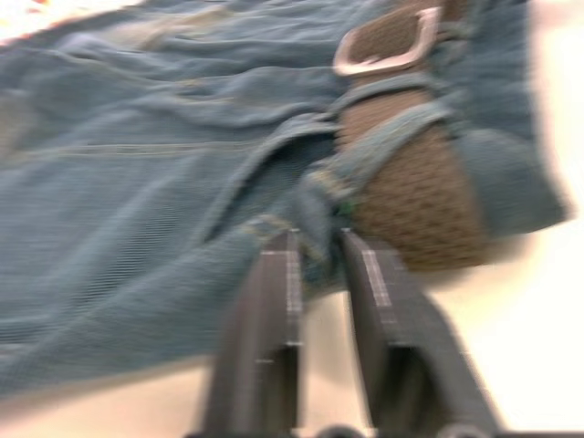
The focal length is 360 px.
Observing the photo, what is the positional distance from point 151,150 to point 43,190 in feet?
0.204

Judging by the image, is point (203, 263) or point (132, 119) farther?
point (132, 119)

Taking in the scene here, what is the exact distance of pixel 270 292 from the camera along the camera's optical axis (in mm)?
69

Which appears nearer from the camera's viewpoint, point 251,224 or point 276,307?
point 276,307

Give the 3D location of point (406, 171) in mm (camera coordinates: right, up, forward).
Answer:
(36, 16, 112)

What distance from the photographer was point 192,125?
8.37 inches

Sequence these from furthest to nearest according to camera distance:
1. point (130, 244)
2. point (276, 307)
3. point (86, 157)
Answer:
point (86, 157), point (130, 244), point (276, 307)

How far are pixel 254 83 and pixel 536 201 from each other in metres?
0.173

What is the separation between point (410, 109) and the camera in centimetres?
12.3

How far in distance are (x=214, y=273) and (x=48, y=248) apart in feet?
0.329

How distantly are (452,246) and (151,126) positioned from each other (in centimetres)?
19.0

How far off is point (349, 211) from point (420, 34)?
101 millimetres

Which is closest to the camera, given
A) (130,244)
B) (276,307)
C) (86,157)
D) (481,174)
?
(276,307)

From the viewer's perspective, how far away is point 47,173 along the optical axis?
0.207 m

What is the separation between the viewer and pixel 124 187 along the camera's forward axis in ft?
0.593

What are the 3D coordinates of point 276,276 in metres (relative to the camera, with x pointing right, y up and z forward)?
(-0.003, -0.011, 0.073)

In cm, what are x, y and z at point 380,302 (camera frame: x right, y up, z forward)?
(1.7, -1.5, 6.8)

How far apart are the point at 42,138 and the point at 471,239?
10.51 inches

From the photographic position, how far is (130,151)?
0.678 ft

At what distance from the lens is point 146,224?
155 millimetres

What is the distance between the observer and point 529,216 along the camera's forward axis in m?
0.110

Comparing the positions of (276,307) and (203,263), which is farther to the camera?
(203,263)

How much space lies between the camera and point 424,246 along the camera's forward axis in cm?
10.9
